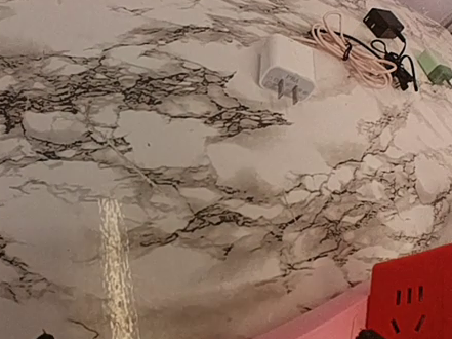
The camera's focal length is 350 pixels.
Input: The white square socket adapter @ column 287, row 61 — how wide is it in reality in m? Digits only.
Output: 0.044
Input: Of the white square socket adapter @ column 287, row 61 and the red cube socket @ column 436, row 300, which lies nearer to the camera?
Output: red cube socket
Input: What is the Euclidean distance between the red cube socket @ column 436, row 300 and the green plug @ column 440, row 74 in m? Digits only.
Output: 0.394
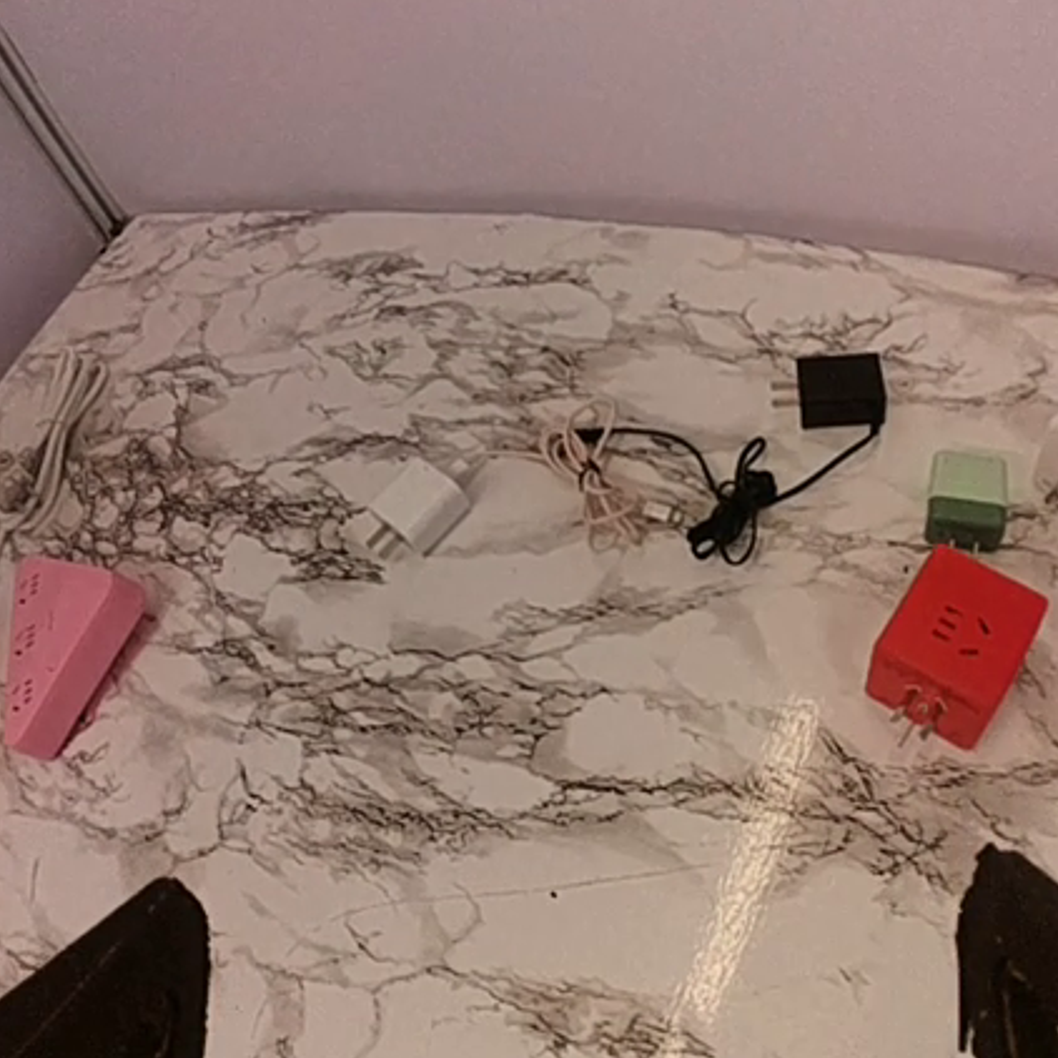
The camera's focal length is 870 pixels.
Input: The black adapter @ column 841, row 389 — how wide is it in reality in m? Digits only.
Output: 0.041
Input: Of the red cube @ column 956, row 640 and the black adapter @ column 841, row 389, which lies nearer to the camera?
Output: red cube
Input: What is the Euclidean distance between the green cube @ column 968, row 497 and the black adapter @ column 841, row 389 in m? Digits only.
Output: 0.097
